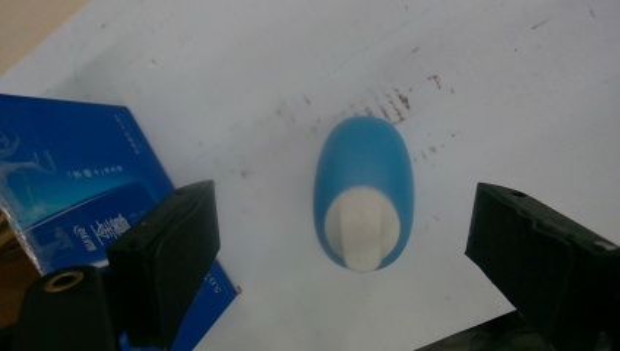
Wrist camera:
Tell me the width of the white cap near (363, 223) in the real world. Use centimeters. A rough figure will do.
3cm, roughly.
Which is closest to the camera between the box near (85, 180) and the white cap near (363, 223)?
Closer: the white cap
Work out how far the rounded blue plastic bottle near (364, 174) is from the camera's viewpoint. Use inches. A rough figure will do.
It's roughly 6in from the lens.
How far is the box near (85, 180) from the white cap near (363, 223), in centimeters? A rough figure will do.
About 24cm apart.
